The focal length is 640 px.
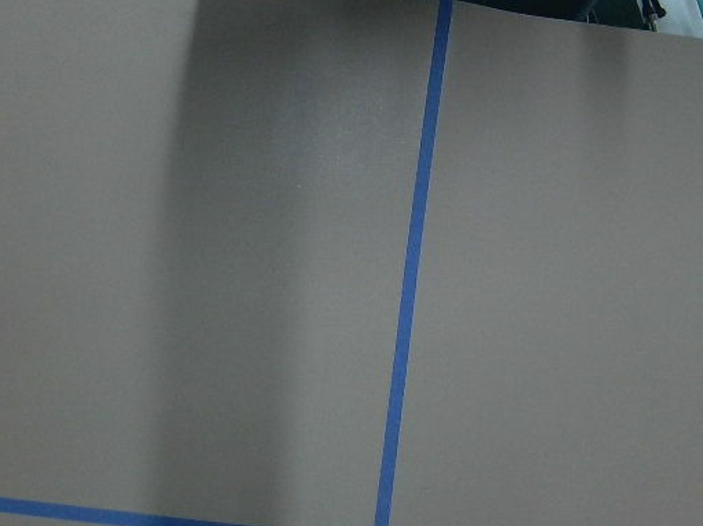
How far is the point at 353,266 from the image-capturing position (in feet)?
1.525

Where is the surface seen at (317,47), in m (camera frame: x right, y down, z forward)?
(-0.025, -0.162, 0.480)

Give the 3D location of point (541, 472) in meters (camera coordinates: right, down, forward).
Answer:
(0.136, 0.151, 0.451)

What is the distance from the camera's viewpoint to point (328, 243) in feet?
1.530

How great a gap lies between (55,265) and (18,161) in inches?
3.20

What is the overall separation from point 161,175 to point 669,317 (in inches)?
15.27

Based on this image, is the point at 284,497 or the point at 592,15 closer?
the point at 284,497

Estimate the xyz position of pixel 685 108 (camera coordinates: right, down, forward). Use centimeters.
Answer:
(25.6, -11.9, 47.7)

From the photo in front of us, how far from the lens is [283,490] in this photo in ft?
1.474

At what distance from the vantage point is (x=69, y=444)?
0.452 meters

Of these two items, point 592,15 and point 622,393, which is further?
point 592,15

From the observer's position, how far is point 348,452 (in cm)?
45.2

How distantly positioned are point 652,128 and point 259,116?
0.297 metres

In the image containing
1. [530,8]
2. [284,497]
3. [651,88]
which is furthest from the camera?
[530,8]

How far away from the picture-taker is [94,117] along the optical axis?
0.475m

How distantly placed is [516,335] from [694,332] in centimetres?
13.3

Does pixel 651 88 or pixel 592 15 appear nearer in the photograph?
pixel 651 88

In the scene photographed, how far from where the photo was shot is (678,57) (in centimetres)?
48.1

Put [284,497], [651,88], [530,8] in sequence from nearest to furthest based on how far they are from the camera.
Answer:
1. [284,497]
2. [651,88]
3. [530,8]

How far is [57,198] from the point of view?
469mm

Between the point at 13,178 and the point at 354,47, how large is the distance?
26.8 cm

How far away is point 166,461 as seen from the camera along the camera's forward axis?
1.480ft
